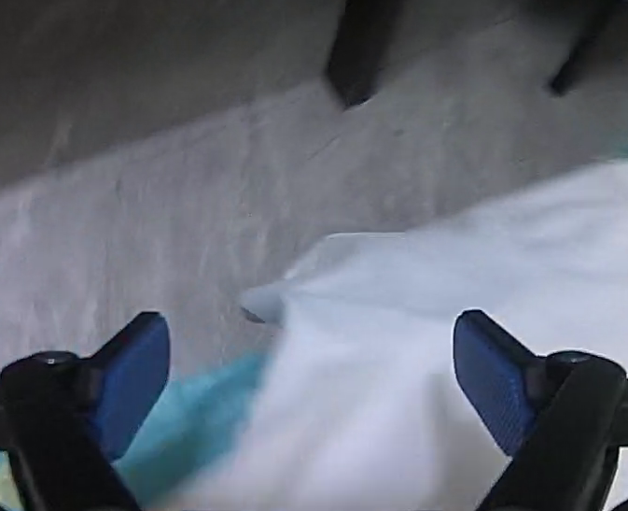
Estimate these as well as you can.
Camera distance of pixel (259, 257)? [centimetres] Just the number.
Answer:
69.5
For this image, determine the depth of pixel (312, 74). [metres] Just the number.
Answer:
0.805
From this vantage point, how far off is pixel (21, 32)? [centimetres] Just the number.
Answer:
76.3
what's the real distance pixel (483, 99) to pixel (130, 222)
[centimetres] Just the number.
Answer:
45.8
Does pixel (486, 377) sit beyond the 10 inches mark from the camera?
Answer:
No.
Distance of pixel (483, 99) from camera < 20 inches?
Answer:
No.
